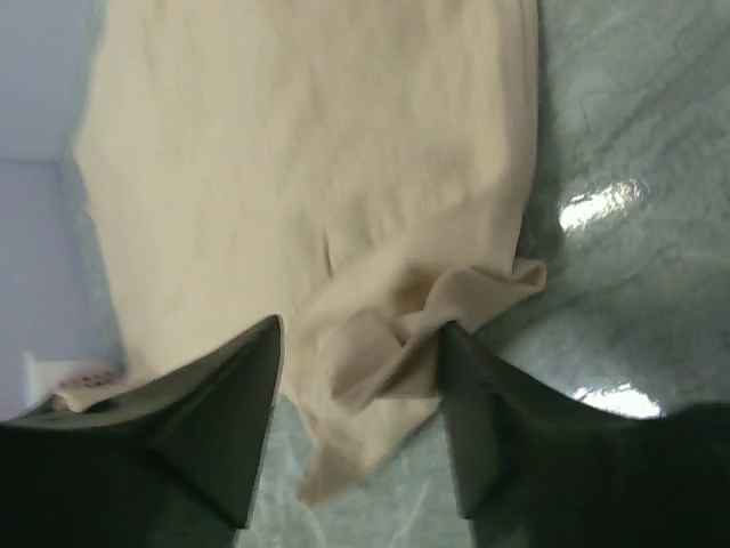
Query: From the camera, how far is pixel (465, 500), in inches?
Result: 4.1 in
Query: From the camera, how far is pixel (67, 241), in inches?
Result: 32.9 in
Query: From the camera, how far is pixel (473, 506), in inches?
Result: 3.7 in
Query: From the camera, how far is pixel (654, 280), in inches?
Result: 5.3 in
